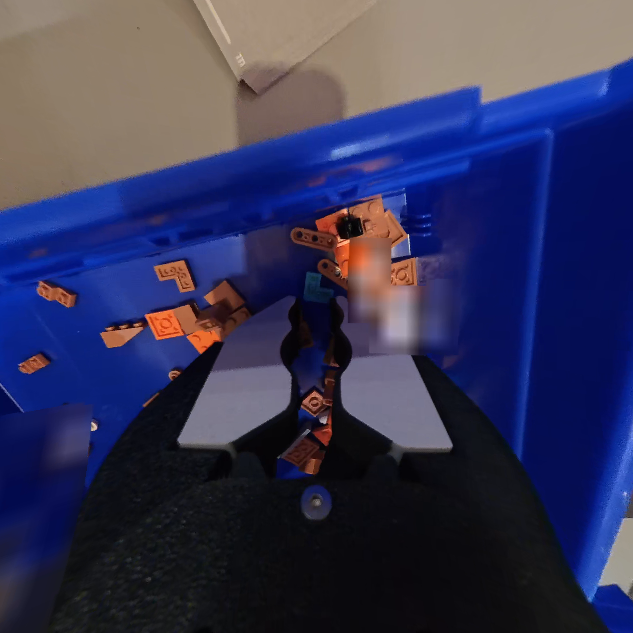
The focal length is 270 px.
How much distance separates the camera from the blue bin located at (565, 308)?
6.4 cm.
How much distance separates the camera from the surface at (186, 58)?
11.1 cm.
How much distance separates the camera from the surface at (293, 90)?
11.6 cm.
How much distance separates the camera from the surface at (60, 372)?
16.4 cm.
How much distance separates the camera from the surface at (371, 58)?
11.2 cm.
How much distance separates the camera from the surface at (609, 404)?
6.0 cm.
